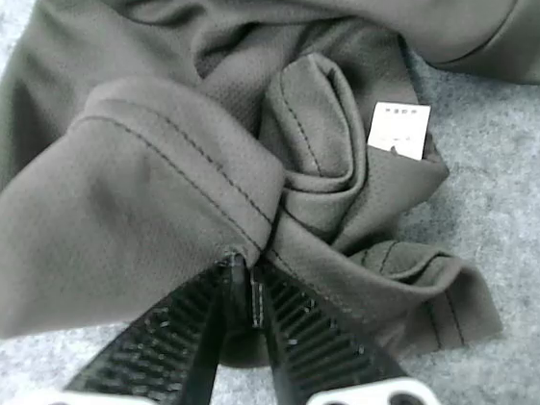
Depth to the spot at pixel x=427, y=235, please. Roughly 14.8 cm.
Give me the depth of the spot at pixel x=347, y=302. Depth: 12.5 cm.
What's the depth to the spot at pixel x=450, y=197? Looks like 14.9 cm.
